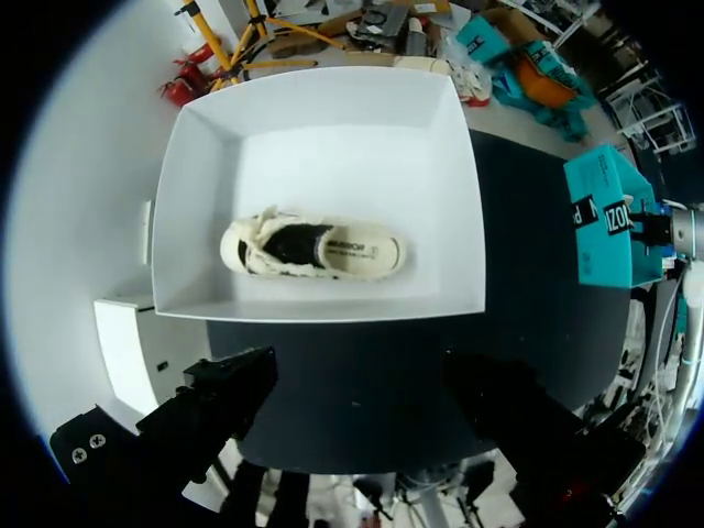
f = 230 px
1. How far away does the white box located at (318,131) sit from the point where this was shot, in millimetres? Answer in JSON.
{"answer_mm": 340}
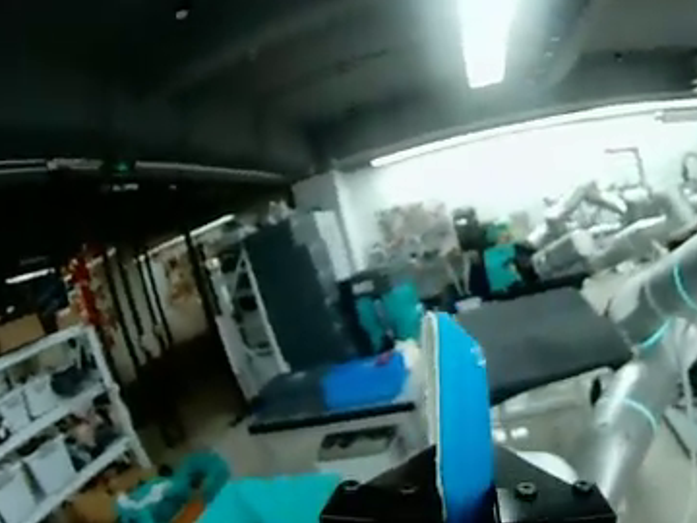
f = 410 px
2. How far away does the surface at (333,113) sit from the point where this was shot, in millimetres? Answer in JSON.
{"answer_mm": 4507}
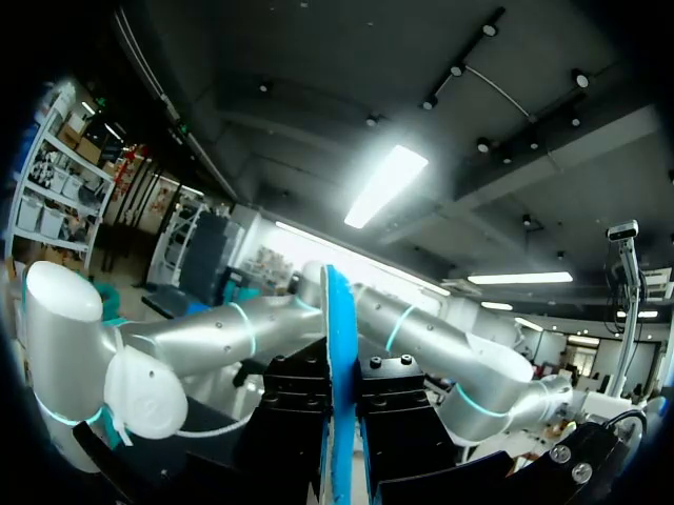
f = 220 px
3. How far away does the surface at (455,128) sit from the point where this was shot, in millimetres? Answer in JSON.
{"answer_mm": 1678}
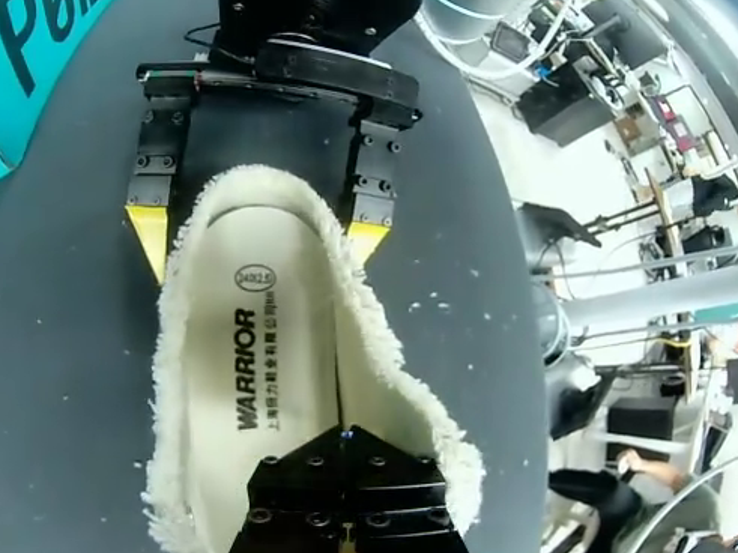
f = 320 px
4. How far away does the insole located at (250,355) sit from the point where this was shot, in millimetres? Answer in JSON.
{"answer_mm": 120}
